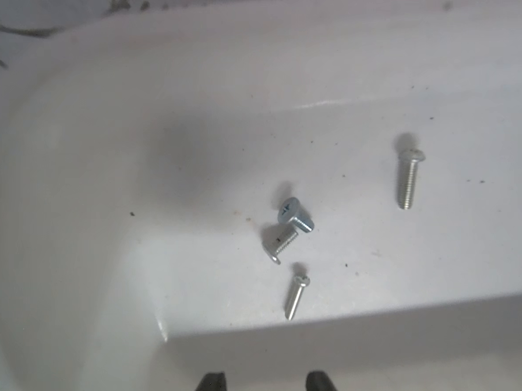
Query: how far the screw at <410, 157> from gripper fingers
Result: 9.4 centimeters
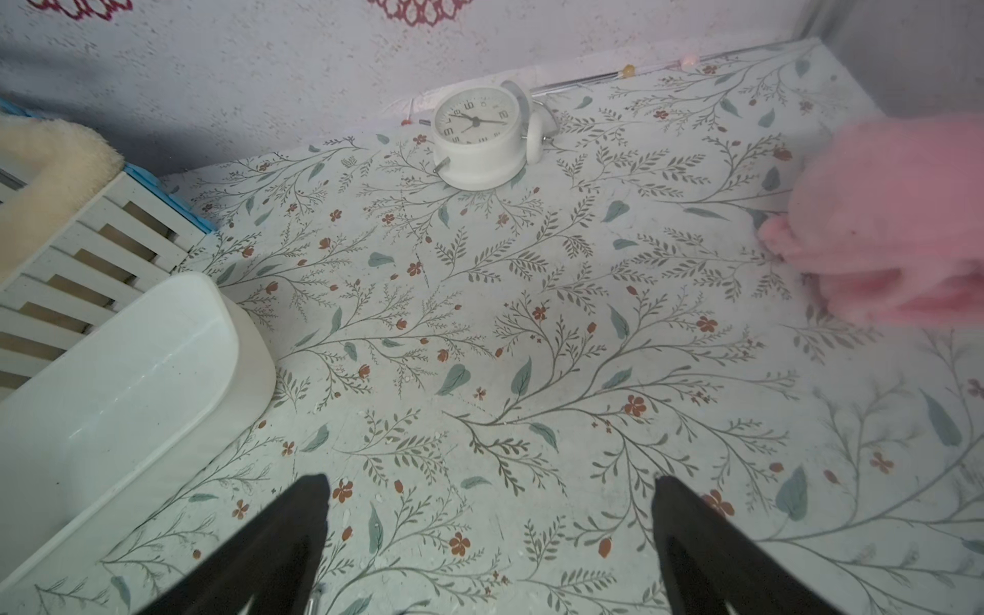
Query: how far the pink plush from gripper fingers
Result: 27.9 centimeters
